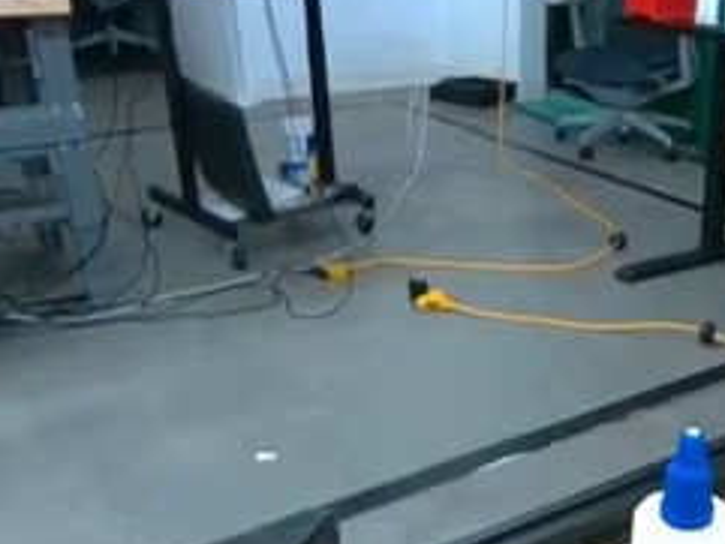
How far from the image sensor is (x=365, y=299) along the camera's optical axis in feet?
9.19

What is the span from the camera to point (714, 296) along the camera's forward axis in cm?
270.0

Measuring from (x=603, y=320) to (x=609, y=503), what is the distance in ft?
7.44

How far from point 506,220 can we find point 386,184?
1.910 ft

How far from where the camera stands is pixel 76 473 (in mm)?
2046

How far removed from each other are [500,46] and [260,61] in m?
1.72

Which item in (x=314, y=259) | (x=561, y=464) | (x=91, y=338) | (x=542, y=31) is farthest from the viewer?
(x=542, y=31)

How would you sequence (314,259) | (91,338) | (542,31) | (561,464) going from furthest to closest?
1. (542,31)
2. (314,259)
3. (91,338)
4. (561,464)

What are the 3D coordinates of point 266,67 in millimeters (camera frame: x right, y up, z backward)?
(-300, 688, -3588)

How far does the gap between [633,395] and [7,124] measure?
1.60m

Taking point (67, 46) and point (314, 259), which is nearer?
point (67, 46)

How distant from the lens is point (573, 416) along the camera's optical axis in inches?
82.75

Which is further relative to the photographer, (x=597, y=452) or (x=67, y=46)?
(x=67, y=46)

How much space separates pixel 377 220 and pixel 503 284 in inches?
27.85

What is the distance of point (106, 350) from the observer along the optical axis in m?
2.60

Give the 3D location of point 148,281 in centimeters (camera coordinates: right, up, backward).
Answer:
(-58.5, -3.7, -299.7)

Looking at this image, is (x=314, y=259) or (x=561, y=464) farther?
(x=314, y=259)

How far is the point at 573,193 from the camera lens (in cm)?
363.3

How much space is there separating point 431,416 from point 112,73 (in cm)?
248.7

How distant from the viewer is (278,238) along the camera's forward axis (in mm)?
3320

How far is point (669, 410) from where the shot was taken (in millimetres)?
2100

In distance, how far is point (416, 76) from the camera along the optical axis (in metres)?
4.90

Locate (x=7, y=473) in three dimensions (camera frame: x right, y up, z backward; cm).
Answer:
(-67.8, -40.3, -206.9)
